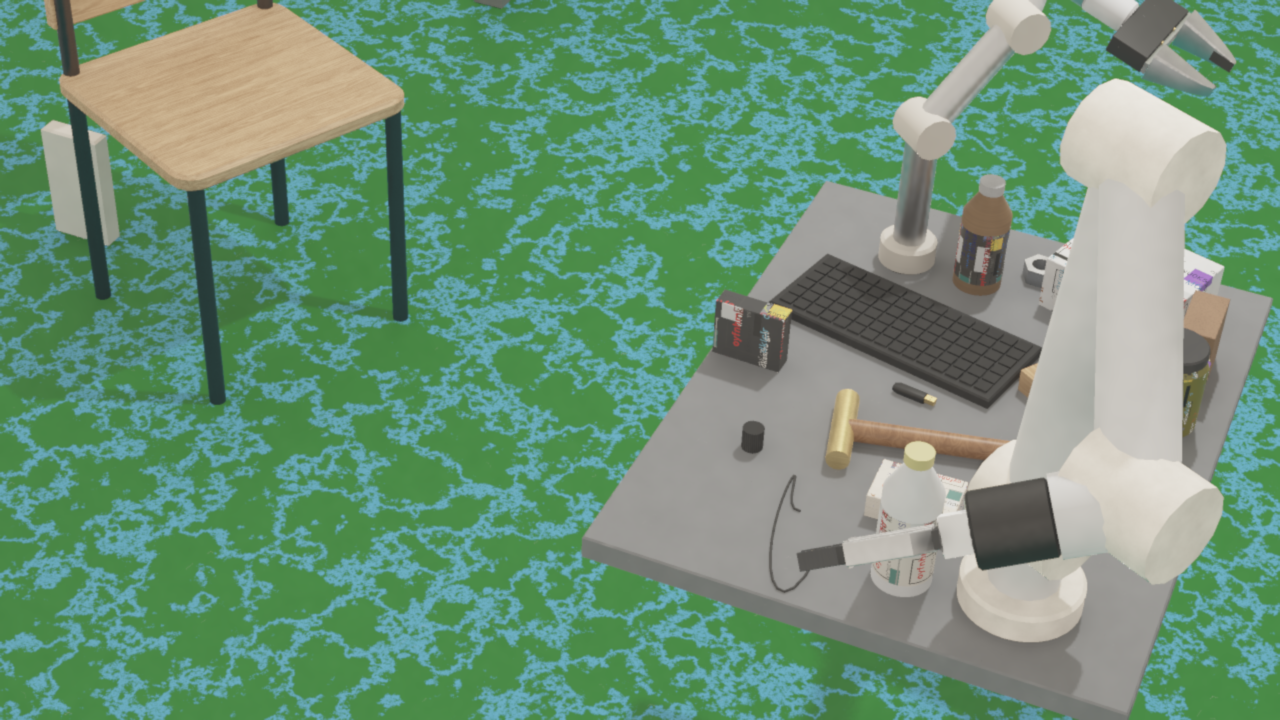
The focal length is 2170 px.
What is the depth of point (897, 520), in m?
2.16
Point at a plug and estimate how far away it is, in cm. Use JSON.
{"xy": [913, 394], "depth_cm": 246.4}
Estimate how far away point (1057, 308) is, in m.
2.01
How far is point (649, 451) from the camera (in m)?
2.38
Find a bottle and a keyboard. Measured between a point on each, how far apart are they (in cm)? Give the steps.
Bottle: pixel (905, 509), depth ~ 214.6 cm
Keyboard: pixel (908, 330), depth ~ 254.7 cm
Gap across the image ~ 19.0 cm
Depth gap = 254.7 - 214.6 = 40.1 cm
Straight-line distance = sqrt(gap across the image**2 + depth gap**2) = sqrt(19.0**2 + 40.1**2) = 44.4 cm
